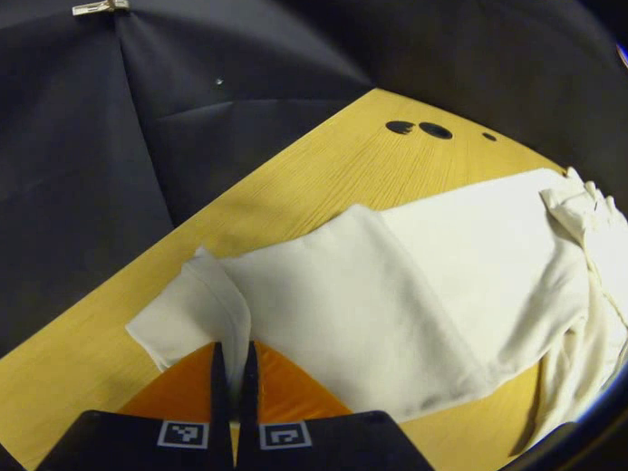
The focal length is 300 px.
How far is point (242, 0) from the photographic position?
32.4cm

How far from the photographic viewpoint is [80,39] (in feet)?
0.746

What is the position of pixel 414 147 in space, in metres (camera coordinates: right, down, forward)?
(0.142, -0.129, 0.361)

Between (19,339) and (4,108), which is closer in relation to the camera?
(4,108)

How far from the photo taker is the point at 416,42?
1.153 ft

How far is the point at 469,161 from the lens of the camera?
1.152ft

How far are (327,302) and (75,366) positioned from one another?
175mm

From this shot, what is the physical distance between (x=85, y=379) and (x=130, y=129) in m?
0.448

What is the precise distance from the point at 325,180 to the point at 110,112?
1.220ft

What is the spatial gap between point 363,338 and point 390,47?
0.485 meters

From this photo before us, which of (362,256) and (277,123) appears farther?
(277,123)

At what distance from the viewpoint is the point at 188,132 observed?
46.4 cm

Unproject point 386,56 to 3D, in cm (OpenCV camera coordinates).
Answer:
(15.0, -34.0, 40.5)

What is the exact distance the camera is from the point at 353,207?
23.6 cm

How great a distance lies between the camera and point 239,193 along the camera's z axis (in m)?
0.262

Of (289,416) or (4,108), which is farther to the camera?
(4,108)

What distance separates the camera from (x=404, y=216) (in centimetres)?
24.4
